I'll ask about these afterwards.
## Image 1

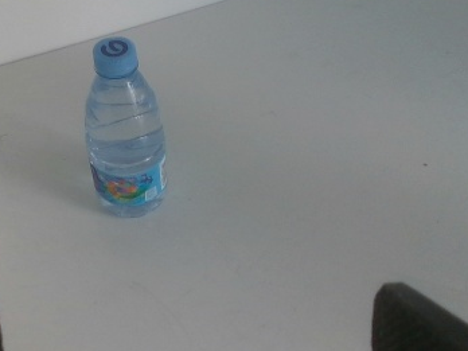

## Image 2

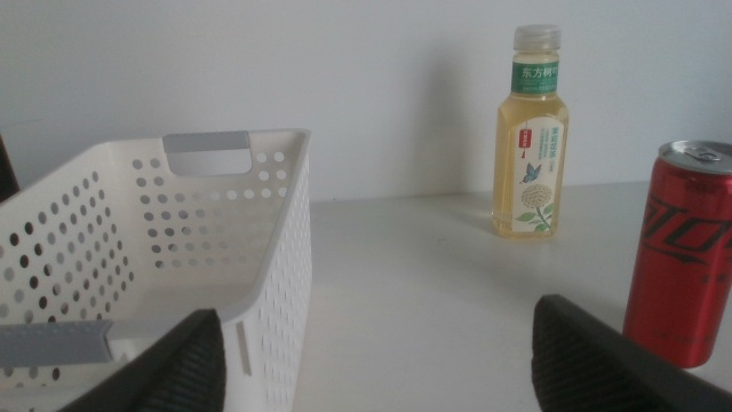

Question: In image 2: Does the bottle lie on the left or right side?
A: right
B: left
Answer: A

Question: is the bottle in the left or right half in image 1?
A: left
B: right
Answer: A

